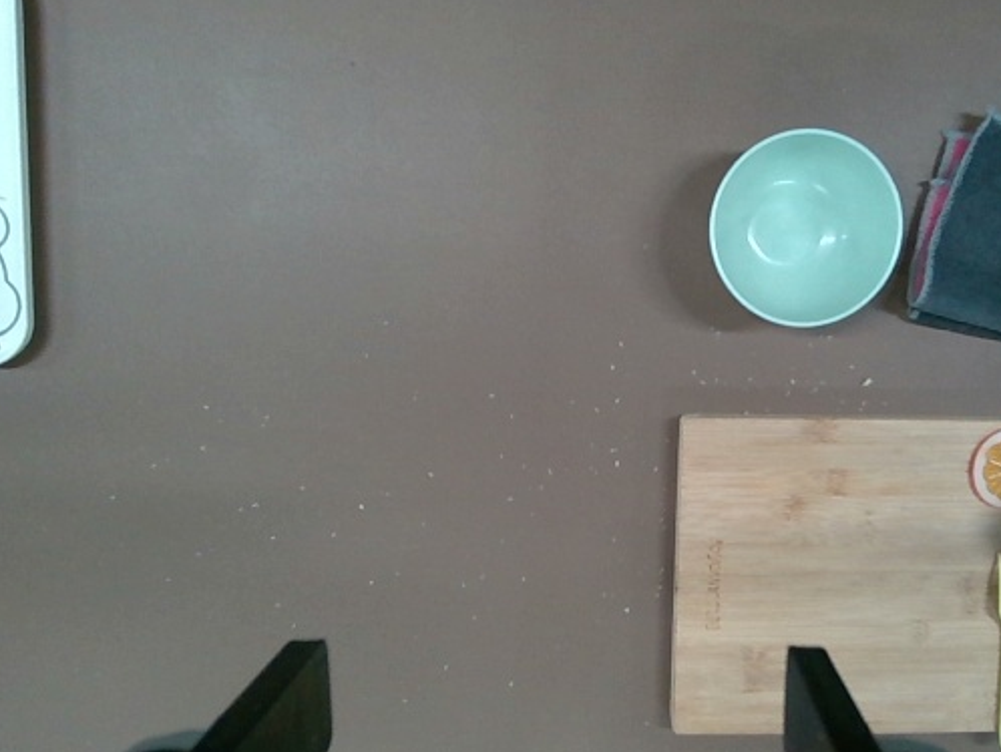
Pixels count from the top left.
Operator: How broad is the pale green bowl @ (805,218)? Answer in centimetres.
Robot: 11.7 cm
Operator: Along the viewing direction, how far away is the pale green bowl @ (805,218)? Answer in centimetres.
Robot: 51.1 cm
